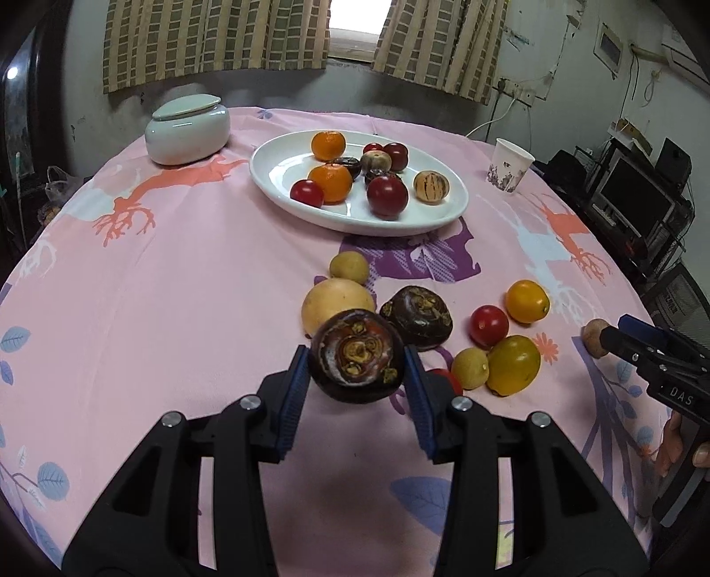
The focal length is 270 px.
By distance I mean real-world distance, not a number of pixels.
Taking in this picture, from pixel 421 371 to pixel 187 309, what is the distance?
15.7 centimetres

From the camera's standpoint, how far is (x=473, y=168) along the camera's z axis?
0.439 meters

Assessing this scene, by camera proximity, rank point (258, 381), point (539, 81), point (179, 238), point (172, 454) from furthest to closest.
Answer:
point (539, 81) > point (179, 238) > point (258, 381) > point (172, 454)

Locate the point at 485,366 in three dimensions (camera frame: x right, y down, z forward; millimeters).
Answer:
(81, 53, 151)

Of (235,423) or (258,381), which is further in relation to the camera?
(258,381)

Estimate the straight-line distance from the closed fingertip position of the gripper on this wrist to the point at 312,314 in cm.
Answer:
4.0

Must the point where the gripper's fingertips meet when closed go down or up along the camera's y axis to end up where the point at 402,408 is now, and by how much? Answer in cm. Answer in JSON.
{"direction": "down", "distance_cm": 4.1}

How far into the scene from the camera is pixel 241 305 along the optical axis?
0.577 feet

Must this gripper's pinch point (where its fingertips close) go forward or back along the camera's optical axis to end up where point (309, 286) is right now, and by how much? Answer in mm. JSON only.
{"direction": "forward", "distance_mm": 67}

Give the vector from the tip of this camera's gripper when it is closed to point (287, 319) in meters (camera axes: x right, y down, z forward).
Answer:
(-0.045, -0.010, 0.046)

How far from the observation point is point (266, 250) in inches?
8.46

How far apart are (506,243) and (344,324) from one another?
0.267 meters

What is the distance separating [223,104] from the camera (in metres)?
0.794

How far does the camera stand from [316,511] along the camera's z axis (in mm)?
99

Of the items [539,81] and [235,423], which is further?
[539,81]

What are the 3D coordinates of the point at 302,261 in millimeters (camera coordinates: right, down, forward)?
(-41, -16, 213)

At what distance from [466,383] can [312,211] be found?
0.167 m

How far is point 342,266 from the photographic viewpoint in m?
0.193

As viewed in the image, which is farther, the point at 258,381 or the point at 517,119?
the point at 517,119

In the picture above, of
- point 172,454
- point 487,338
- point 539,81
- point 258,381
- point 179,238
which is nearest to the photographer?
point 172,454

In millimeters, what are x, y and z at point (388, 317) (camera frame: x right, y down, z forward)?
(22, 23, 174)

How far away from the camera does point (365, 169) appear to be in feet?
1.040

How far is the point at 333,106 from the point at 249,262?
3.098 feet

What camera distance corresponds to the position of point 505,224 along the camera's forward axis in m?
0.324

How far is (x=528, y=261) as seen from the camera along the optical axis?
0.277 meters

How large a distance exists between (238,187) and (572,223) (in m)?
0.532

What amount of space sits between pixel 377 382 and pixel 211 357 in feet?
0.353
